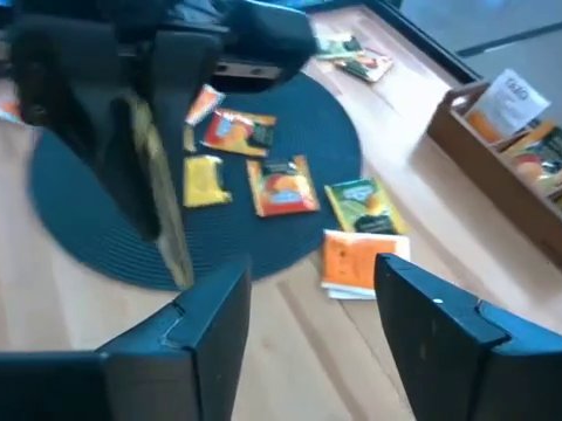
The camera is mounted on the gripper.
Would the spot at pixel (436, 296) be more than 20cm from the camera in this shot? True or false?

false

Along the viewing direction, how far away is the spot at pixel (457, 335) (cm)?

~6.7cm

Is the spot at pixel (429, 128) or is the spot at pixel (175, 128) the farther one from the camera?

the spot at pixel (429, 128)

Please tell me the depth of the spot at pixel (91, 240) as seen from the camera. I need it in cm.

~36.9cm

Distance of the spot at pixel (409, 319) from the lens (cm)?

~8.5cm

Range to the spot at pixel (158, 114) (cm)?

~14.0cm

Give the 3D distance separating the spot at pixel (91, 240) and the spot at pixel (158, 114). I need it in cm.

~27.6cm

